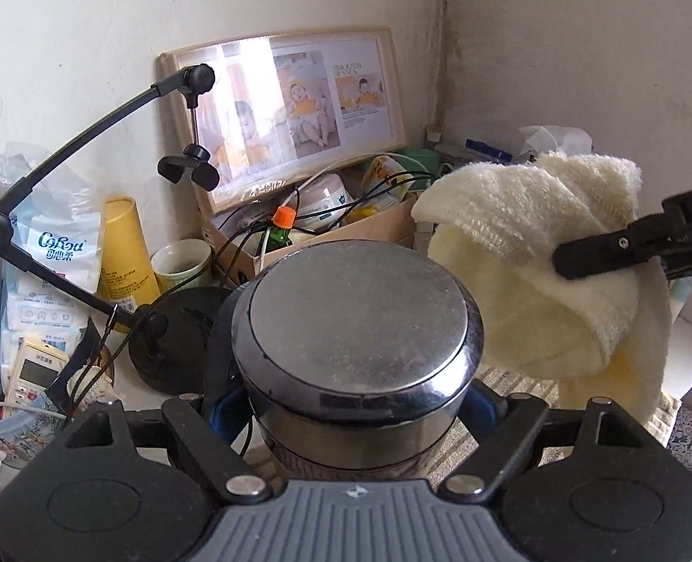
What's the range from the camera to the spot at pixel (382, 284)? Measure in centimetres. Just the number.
10.9

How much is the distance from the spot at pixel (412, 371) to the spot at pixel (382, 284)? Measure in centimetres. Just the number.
3.2

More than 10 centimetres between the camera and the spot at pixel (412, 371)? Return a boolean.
false

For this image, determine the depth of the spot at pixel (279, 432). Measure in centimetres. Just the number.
9.4

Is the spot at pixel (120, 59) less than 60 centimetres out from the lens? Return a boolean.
true

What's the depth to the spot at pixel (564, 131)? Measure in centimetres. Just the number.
42.0

